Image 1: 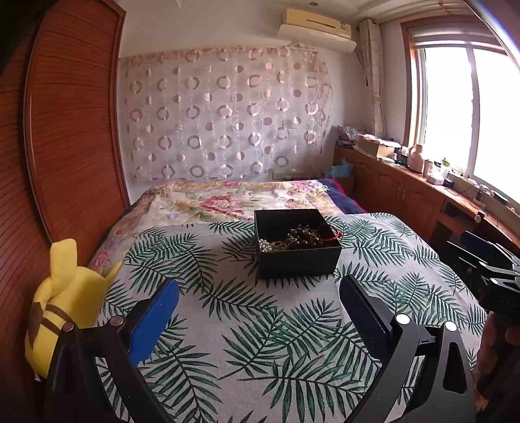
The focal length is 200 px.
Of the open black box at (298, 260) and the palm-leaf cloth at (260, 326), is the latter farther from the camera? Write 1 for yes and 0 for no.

0

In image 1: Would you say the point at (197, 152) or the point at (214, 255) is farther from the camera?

the point at (197, 152)

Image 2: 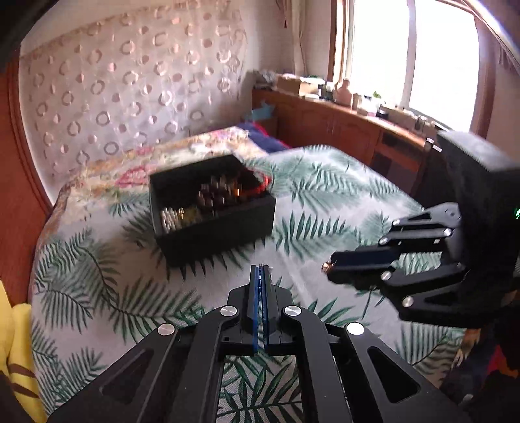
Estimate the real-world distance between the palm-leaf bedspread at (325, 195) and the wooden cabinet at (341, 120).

1.251 m

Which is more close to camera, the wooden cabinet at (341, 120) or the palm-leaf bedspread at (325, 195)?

the palm-leaf bedspread

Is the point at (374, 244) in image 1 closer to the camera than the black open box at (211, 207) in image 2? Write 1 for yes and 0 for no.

0

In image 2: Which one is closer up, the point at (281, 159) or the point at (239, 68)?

the point at (281, 159)

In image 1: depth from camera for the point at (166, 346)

0.194 m

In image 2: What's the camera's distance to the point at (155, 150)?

1.137 m

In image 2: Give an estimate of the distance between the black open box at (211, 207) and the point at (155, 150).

1.196 m

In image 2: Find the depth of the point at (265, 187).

0.218 m

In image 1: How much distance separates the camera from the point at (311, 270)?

0.303 m

